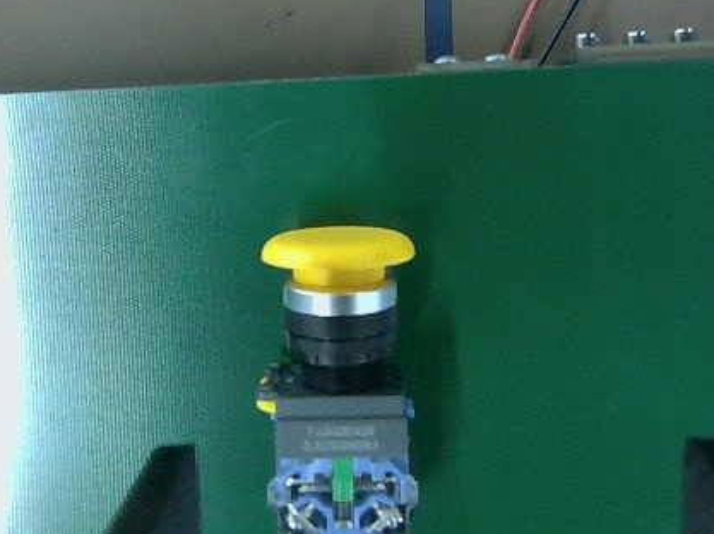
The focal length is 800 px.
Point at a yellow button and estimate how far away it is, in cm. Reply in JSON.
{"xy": [329, 259], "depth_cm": 21.2}
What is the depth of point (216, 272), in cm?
23.0
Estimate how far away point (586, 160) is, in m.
0.23
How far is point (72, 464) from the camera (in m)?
0.23
